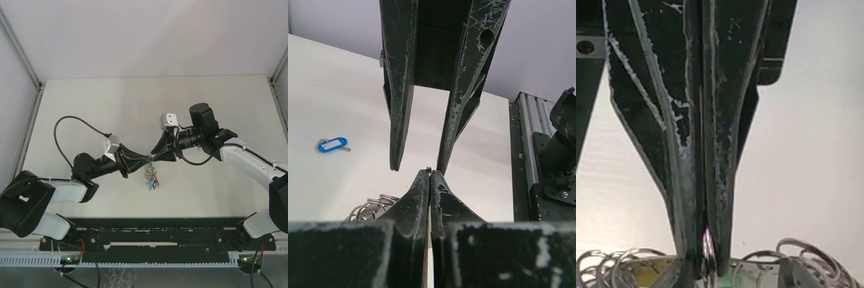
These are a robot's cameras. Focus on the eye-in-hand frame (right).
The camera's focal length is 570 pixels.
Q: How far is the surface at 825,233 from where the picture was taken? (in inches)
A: Relative to the camera, the surface at 825,233 sits at a depth of 13.8 in.
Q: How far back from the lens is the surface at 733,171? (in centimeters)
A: The estimated depth of the surface at 733,171 from the camera is 15.3 cm.
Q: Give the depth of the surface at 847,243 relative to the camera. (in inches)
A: From where the picture was taken, the surface at 847,243 is about 13.5 in away.
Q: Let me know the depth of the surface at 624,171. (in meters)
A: Looking through the camera, the surface at 624,171 is about 0.390 m away.
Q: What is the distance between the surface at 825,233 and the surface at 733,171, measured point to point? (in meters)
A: Straight-line distance, the surface at 825,233 to the surface at 733,171: 0.212 m.
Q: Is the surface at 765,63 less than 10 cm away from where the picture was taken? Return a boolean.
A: False
